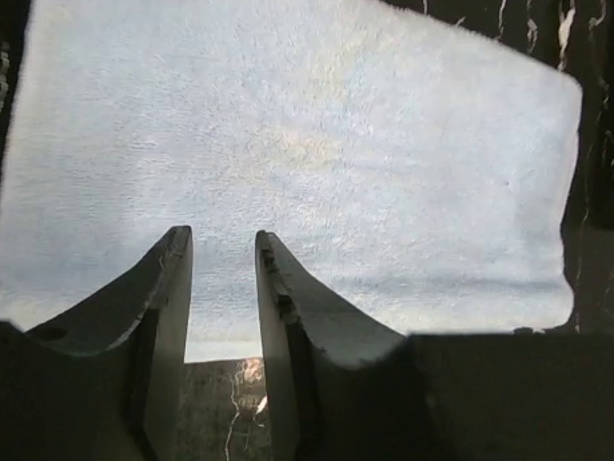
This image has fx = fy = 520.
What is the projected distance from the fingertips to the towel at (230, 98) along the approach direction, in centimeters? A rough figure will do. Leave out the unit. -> 10
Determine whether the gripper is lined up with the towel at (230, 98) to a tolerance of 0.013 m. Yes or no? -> no
